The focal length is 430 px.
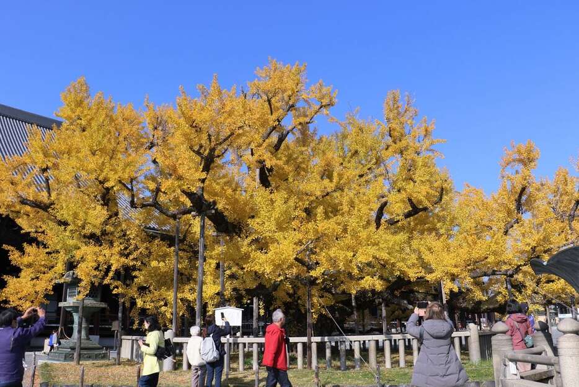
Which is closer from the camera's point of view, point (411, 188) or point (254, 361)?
point (254, 361)

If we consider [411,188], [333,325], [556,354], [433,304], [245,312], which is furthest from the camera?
[245,312]

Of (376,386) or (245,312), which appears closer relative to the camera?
(376,386)

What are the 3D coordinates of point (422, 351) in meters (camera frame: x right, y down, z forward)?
(1.43, 1.70, 4.65)

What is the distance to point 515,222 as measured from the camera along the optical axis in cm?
1561

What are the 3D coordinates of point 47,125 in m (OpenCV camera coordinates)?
(-15.70, -4.38, 28.11)

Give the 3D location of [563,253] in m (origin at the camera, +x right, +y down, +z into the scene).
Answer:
(4.20, 0.91, 6.63)

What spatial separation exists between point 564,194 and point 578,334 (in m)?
13.3

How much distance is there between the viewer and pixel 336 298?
668 inches

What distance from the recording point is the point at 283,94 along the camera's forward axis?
48.8 ft

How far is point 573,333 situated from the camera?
5.70 m

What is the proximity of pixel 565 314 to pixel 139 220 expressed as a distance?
5676cm

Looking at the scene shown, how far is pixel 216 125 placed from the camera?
11625 millimetres

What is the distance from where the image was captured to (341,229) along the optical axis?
13.2 meters

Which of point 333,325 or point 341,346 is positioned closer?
point 341,346

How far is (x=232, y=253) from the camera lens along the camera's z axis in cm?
1305

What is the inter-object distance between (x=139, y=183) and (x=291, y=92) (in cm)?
641

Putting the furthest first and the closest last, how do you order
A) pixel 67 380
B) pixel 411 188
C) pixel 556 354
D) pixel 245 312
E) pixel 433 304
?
pixel 245 312 > pixel 411 188 > pixel 67 380 > pixel 556 354 > pixel 433 304

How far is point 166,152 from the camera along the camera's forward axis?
11828mm

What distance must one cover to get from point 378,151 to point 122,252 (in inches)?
391

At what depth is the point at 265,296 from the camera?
15.1m

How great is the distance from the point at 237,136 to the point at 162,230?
7.15 metres

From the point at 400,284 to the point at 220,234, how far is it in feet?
22.6
